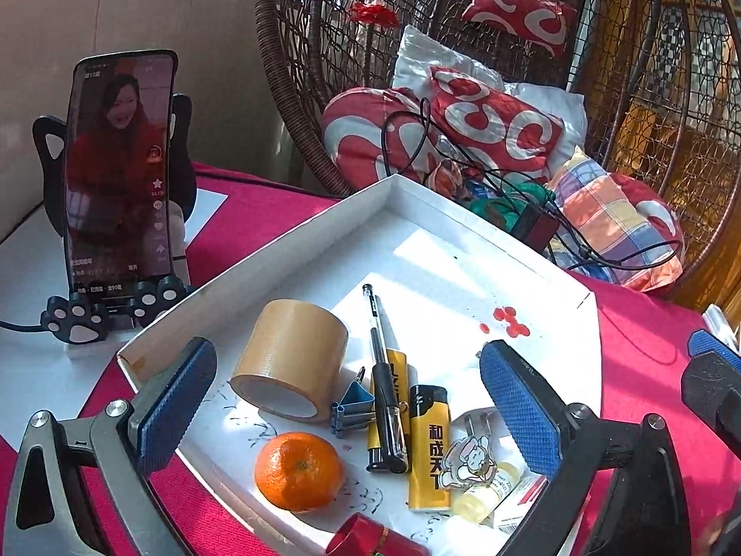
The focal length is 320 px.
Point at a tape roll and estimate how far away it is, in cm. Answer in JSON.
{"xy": [287, 371], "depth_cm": 13.1}
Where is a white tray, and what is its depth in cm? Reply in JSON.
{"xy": [439, 268], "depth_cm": 28.4}
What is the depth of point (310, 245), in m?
0.242
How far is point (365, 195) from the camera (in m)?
0.287
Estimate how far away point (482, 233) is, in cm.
30.0
